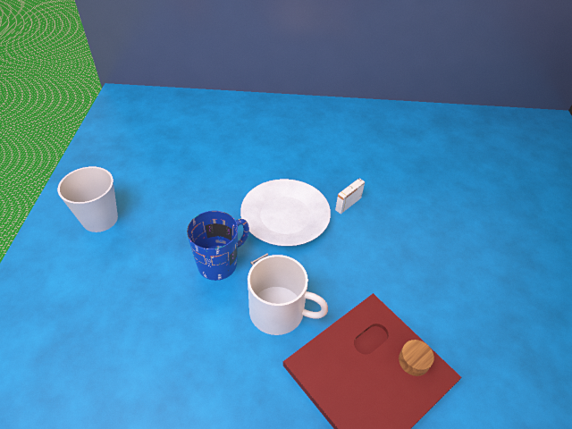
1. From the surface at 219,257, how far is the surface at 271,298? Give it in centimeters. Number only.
10.9
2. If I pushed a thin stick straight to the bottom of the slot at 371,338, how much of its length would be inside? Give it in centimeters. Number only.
0.9
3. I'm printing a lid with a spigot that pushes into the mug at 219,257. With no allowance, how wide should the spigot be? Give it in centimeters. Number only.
7.6
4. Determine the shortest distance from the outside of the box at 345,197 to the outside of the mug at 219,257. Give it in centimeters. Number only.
18.4
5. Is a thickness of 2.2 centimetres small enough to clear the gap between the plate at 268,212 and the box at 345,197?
no
